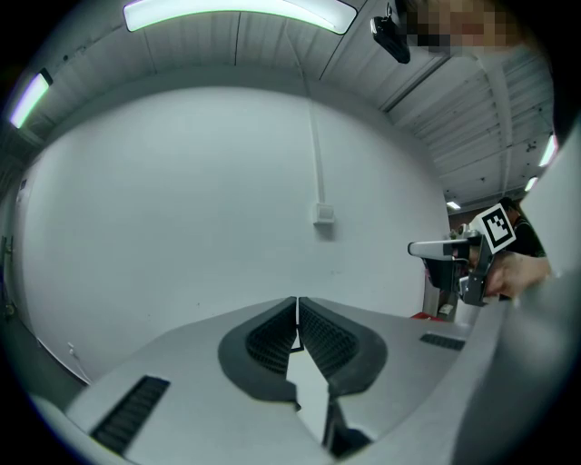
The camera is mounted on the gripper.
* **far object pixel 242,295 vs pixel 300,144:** pixel 300,144
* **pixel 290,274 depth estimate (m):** 0.545
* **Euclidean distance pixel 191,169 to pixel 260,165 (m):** 0.303
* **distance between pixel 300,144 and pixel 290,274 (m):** 0.640
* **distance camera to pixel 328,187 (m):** 0.657
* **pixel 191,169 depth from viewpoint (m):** 0.478
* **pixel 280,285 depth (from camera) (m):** 0.527
